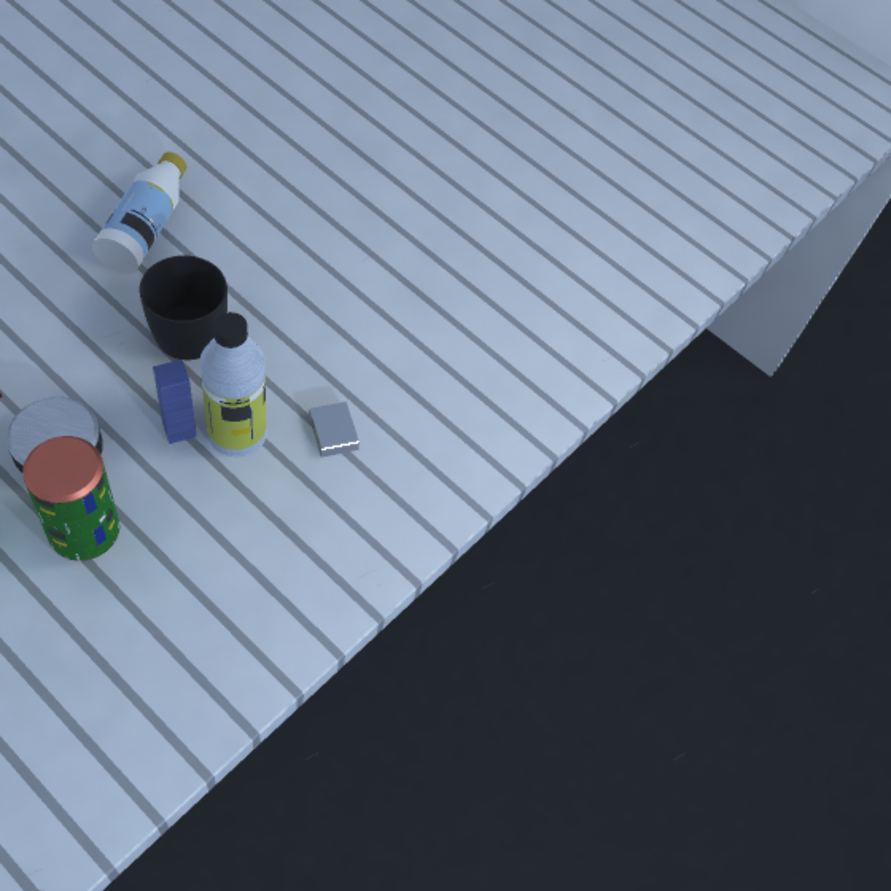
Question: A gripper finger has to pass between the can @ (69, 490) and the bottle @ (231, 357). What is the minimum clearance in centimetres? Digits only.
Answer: 11.6

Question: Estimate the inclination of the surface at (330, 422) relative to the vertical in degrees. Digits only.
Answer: 90

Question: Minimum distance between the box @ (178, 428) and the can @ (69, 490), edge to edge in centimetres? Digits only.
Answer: 8.8

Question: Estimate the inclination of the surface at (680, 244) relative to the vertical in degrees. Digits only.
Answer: 90

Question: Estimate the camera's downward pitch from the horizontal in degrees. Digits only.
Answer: 58

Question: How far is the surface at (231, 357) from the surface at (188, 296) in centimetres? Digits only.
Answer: 23.0

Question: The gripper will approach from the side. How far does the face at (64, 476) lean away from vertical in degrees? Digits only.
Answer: 90

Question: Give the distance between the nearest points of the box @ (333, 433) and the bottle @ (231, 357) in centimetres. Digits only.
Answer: 4.5

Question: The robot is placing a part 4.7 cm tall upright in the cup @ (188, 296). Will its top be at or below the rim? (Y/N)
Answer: Y.

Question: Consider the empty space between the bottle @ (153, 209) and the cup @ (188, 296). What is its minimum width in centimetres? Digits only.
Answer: 5.0

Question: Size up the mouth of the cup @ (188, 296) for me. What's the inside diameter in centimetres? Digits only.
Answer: 8.3

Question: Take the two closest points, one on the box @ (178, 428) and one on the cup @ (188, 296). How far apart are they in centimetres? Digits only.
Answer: 6.2

